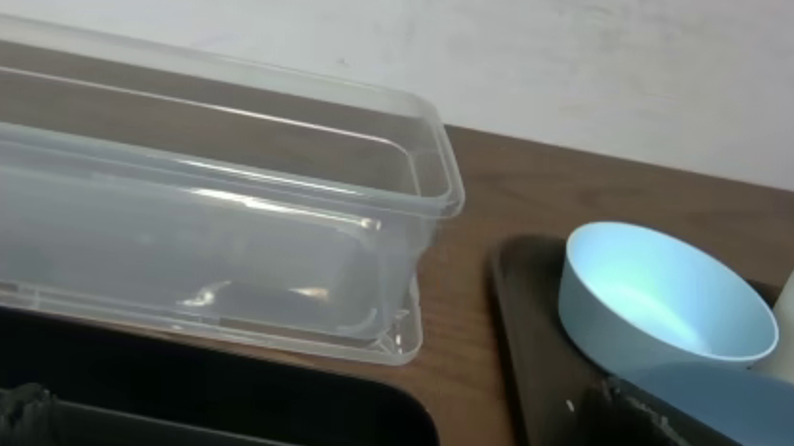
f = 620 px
The distance separating the light-blue bowl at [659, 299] from the fingertips is 39 centimetres.
